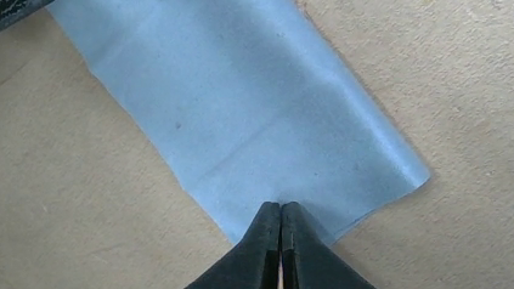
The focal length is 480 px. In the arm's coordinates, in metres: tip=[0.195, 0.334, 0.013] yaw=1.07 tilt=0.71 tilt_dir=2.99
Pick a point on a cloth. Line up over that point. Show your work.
Cloth: at (216, 71)
Where the gripper would land: (285, 208)
Gap right in the image ≈ -0.020 m
Gap up in the image ≈ 0.044 m
Image right, in the arm's axes = (cos(yaw), sin(yaw)) = (cos(1.07), sin(1.07)) = (0.480, 0.877)
Image up, in the arm's axes = (-sin(yaw), cos(yaw)) = (-0.877, 0.480)
Move = gap right × image right + gap up × image up = -0.020 × (0.480, 0.877) + 0.044 × (-0.877, 0.480) = (-0.048, 0.004) m
Goal = tip + move = (0.195, 0.334) + (-0.048, 0.004) = (0.147, 0.338) m
Distance to move = √((-0.048)² + 0.004²) = 0.048 m
Lined up already (within 0.02 m)? 0.048 ≥ 0.02, so no
